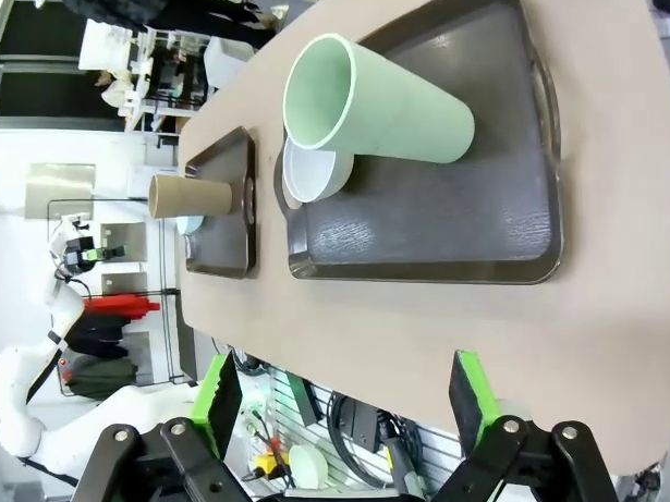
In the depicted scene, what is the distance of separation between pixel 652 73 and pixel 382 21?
0.330 m

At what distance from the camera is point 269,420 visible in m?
0.976

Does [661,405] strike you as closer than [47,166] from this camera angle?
Yes

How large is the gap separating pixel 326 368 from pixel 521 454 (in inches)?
18.90

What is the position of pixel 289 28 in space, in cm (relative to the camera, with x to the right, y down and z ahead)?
(-8.0, -39.0, 61.3)

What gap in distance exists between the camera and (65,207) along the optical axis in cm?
348.3

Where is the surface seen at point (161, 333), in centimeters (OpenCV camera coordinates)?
(-197.6, 93.6, 413.5)

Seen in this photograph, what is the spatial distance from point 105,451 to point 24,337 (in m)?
4.504

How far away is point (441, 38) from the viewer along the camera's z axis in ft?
1.205

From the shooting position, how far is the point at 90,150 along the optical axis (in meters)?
3.648

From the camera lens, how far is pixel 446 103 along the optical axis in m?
0.310

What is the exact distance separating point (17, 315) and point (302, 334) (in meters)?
4.139

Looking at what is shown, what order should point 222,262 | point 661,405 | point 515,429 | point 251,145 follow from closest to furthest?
1. point 515,429
2. point 661,405
3. point 251,145
4. point 222,262

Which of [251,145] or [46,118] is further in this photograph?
[46,118]

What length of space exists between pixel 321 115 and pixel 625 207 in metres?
0.253

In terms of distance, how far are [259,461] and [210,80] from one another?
2582 mm

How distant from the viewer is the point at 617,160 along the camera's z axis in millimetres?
245

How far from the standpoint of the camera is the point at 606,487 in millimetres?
65

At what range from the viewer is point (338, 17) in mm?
509

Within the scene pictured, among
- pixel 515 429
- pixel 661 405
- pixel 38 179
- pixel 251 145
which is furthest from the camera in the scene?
pixel 38 179

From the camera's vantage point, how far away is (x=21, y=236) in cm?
316.5

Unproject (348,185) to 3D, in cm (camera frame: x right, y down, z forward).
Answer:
(1.6, -8.3, 49.3)

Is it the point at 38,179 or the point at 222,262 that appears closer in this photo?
the point at 222,262
